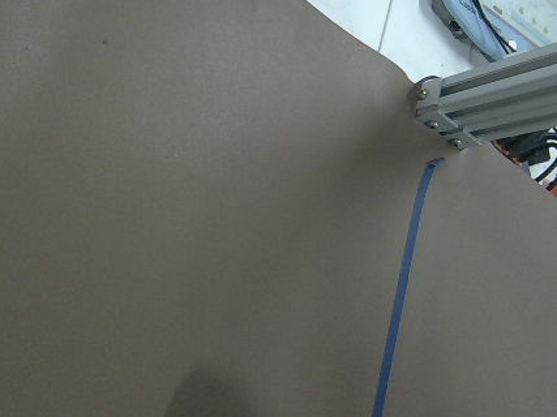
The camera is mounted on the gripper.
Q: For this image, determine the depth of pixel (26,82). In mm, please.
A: 312 mm.
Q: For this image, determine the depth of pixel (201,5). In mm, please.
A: 383 mm.
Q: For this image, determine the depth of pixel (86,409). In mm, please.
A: 317 mm.
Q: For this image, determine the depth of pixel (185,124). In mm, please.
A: 368 mm.
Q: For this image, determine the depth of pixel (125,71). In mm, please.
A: 347 mm.
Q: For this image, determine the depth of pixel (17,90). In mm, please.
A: 308 mm.
